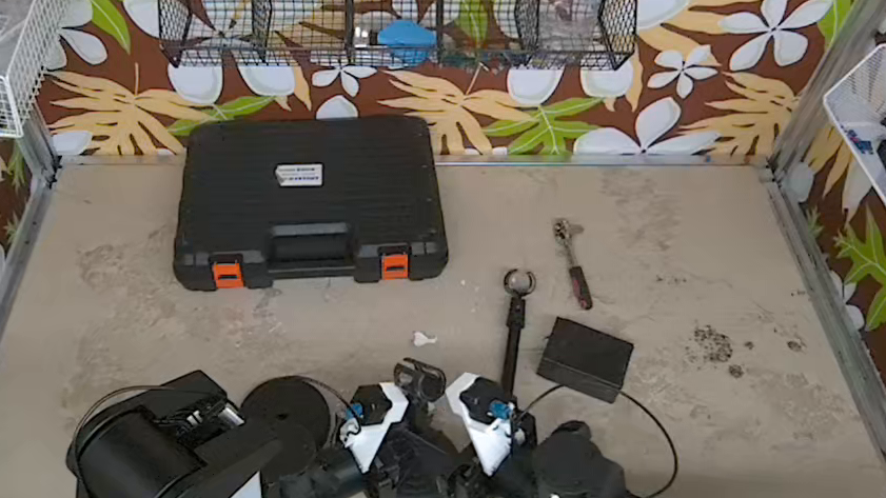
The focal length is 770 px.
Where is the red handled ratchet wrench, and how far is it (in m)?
(563, 228), 1.120 m
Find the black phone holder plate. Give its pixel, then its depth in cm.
(589, 361), 96.0 cm
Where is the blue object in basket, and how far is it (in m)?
(410, 42), 0.965 m
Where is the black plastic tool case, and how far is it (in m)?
(260, 199), 1.087 m
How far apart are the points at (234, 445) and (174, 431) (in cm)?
7.2
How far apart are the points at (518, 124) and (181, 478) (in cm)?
87.4
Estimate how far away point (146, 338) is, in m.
1.03
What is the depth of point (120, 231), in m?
1.15
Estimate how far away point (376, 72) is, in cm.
114.8
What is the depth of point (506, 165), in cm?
124.0
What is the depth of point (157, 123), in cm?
122.9
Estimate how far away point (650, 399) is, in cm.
97.8
